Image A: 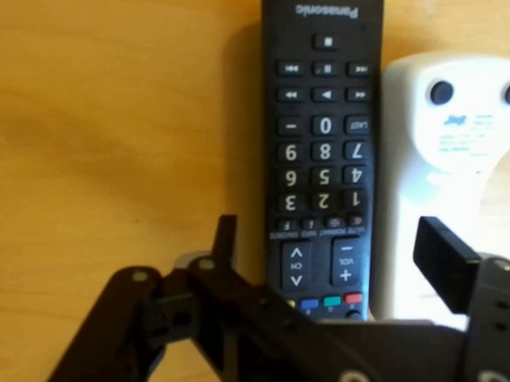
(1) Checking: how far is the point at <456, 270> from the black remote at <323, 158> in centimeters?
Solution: 6.3
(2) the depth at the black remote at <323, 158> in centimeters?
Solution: 16.1
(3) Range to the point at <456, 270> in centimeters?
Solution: 13.1
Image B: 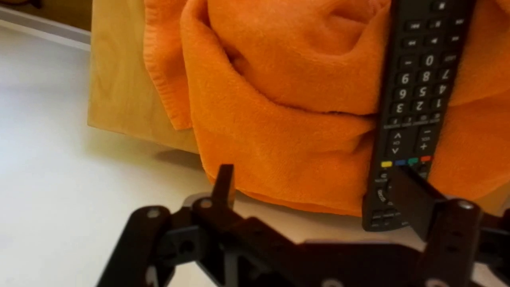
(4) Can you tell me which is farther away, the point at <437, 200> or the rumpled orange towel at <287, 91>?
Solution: rumpled orange towel at <287, 91>
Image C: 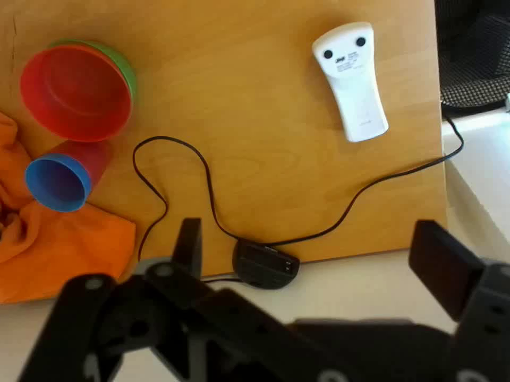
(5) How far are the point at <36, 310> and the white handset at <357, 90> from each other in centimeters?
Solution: 66.7
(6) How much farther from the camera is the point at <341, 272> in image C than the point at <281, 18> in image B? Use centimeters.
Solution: 40.9
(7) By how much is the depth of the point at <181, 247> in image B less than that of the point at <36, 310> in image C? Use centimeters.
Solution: 58.3
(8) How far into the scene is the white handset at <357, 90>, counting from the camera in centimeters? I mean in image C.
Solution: 43.5
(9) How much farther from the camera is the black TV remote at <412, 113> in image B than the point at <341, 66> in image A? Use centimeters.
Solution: 4.8
